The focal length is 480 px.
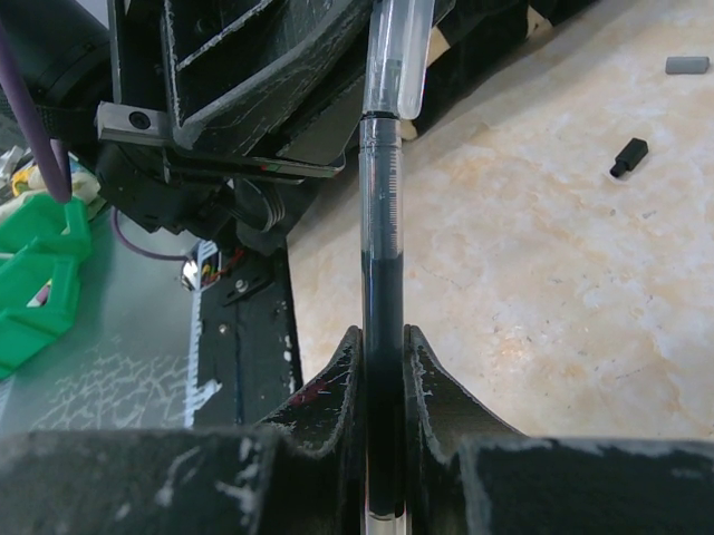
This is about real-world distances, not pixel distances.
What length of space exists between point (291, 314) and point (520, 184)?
0.833ft

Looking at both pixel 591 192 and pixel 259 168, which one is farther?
pixel 591 192

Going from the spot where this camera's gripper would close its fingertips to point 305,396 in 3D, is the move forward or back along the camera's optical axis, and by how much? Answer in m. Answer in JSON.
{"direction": "back", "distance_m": 0.056}

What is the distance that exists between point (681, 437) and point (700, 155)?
0.209m

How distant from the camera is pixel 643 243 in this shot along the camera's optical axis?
1.057 feet

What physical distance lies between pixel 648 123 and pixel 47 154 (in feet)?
1.336

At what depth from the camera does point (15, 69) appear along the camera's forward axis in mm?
201

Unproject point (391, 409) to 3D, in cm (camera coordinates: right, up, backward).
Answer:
(0.8, -3.3, -11.2)

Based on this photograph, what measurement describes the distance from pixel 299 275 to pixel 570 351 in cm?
29.0

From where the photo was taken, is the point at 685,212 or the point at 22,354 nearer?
the point at 685,212

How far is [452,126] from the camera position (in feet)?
1.657

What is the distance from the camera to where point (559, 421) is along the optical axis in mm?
294

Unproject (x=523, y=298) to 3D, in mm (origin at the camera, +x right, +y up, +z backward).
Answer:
(126, -23, -353)

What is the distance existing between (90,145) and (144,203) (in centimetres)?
3.6

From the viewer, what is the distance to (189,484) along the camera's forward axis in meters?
0.034

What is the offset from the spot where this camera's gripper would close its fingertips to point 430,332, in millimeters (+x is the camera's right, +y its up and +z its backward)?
(49, -31, -235)

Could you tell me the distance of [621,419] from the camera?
0.898 ft

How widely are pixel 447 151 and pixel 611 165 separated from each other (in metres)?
0.167

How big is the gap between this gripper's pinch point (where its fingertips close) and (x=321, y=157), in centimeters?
6.9

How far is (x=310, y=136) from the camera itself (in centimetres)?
15.6

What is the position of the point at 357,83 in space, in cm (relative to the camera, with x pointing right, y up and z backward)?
(0.0, 5.0, -13.2)

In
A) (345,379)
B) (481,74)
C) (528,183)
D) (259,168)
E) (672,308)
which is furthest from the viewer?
(481,74)

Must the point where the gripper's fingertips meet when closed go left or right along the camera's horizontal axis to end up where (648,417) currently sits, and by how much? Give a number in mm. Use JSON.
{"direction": "right", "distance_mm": 161}

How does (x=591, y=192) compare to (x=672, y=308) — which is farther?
(x=591, y=192)

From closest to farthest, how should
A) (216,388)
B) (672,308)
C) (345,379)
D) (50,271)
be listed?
1. (345,379)
2. (672,308)
3. (216,388)
4. (50,271)

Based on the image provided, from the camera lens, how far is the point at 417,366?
0.107 m

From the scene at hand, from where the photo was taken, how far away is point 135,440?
0.036 m
